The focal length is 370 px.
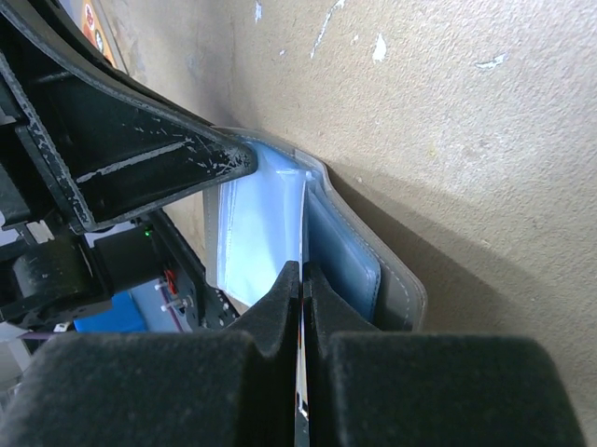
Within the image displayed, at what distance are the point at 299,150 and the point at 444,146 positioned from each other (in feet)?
0.235

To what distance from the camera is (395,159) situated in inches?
4.92

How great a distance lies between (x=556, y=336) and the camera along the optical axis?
0.100 metres

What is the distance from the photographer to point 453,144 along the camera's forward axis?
10.6 cm

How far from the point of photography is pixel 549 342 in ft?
0.336

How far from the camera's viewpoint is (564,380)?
0.102 meters

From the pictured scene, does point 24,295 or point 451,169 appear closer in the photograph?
point 451,169

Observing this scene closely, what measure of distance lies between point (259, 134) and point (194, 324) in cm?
28.4

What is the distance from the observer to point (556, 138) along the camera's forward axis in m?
0.085

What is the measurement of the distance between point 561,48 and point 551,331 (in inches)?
2.85

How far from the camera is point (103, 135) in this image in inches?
6.18

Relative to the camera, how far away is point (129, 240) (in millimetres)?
381

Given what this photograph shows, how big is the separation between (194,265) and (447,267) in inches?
11.22

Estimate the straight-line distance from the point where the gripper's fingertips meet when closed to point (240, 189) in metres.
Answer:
0.064

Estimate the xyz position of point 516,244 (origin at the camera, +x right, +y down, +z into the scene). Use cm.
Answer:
(5.9, 0.4, 10.1)

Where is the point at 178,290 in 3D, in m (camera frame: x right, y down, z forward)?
(-0.139, 0.068, 0.404)

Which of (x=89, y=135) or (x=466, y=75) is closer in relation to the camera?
(x=466, y=75)

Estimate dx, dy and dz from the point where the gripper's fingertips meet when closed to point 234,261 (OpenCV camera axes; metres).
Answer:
(-0.037, 0.002, 0.048)

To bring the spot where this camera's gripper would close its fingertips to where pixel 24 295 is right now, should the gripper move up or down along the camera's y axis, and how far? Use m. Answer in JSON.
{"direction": "down", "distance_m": 0.042}

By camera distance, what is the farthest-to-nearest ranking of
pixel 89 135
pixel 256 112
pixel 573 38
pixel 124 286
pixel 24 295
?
pixel 124 286, pixel 24 295, pixel 256 112, pixel 89 135, pixel 573 38

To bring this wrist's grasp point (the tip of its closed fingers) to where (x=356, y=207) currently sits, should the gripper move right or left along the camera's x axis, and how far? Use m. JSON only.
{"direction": "right", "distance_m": 0.022}

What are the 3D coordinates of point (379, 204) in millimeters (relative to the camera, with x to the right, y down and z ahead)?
(28, -9, 138)

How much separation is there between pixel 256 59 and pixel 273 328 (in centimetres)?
13.6

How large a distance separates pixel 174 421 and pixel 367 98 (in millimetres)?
118

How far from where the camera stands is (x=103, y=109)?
153 mm

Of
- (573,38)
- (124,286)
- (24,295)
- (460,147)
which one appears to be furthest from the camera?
(124,286)

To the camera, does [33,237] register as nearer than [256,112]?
No
